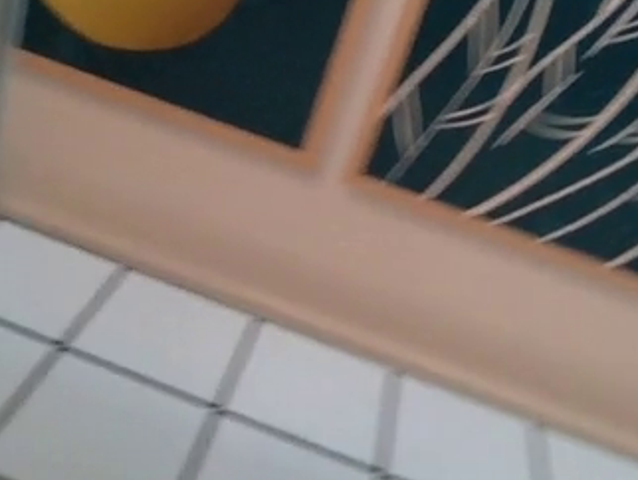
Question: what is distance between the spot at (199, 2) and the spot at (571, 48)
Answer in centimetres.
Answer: 23.7 centimetres

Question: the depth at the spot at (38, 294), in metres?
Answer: 0.500 metres

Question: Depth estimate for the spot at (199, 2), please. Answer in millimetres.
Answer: 500 millimetres

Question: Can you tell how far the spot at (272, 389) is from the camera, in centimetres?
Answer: 49.8 centimetres

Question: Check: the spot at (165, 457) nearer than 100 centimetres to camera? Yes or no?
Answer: yes

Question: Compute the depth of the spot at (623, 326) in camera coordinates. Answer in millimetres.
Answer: 549 millimetres

